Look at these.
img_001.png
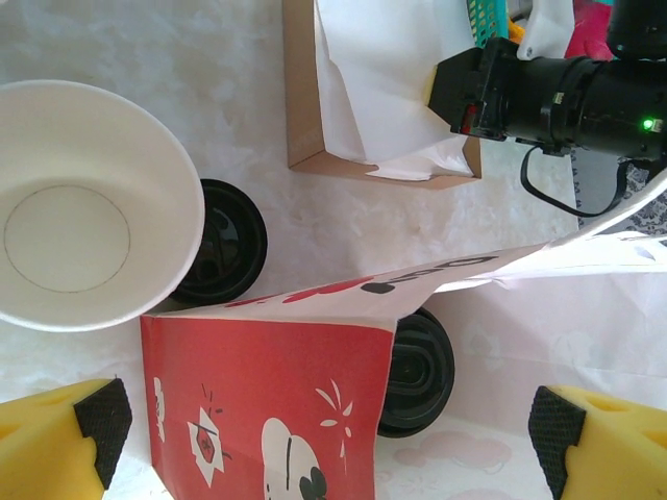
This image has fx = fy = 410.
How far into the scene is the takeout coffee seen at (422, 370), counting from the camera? 27.6 cm
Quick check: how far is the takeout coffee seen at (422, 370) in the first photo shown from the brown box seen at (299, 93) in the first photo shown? 24.8 cm
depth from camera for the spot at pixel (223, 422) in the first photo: 16.7 cm
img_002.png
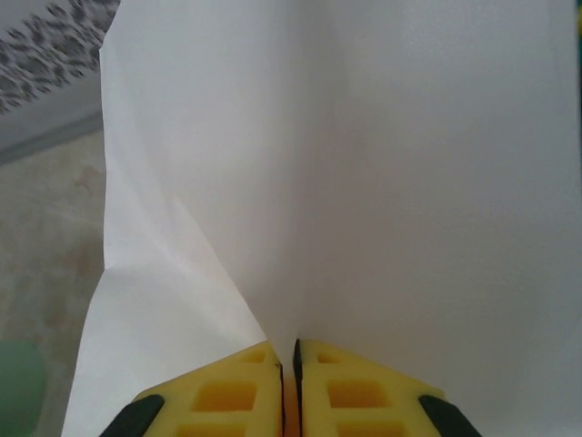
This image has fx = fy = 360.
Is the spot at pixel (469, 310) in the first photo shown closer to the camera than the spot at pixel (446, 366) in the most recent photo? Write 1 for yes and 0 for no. 0
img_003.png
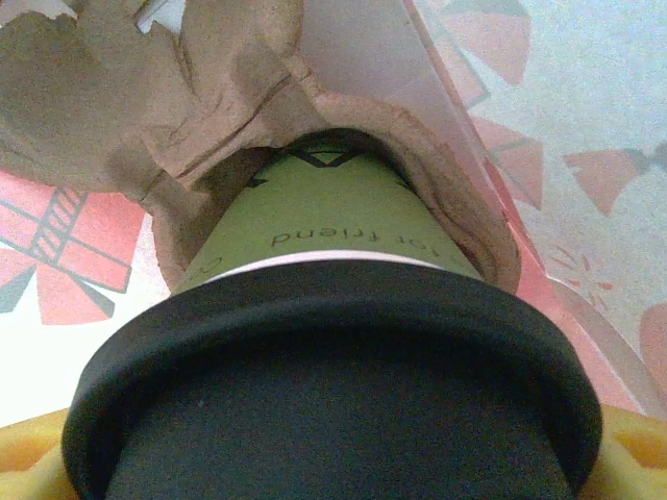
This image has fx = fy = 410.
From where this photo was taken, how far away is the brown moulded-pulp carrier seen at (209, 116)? 12.1 cm
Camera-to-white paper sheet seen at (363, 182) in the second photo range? 12.1 cm
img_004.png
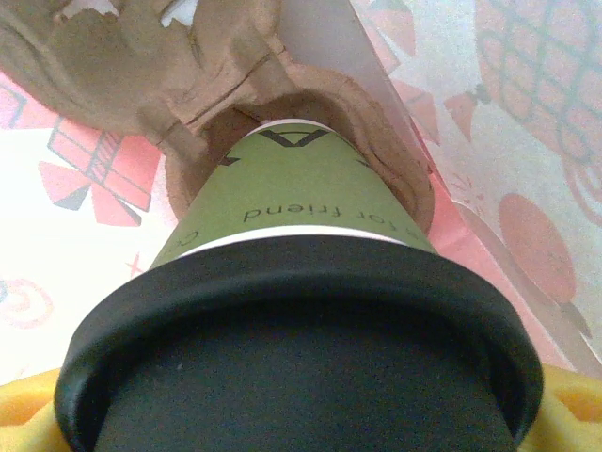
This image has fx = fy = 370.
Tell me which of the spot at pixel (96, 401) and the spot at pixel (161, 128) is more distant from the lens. the spot at pixel (161, 128)
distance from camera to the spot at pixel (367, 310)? 6.3 cm
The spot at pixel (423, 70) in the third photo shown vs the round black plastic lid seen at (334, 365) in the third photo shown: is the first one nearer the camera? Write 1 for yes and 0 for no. 0
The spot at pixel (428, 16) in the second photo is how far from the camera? 11.4 cm
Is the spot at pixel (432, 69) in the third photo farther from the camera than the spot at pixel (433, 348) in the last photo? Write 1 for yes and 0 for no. 1
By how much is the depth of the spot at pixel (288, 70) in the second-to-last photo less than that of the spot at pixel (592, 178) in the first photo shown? 61.1 cm
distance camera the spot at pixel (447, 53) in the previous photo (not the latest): 13.2 cm
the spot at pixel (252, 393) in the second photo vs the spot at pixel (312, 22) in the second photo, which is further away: the spot at pixel (312, 22) in the second photo
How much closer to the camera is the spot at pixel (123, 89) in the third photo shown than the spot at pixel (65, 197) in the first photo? 10.4 cm
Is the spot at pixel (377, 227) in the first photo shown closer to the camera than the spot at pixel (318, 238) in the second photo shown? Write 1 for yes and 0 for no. 0
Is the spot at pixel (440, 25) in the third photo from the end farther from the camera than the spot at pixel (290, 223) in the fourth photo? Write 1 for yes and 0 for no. 1
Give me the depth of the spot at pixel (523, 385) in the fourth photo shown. 6.5 cm
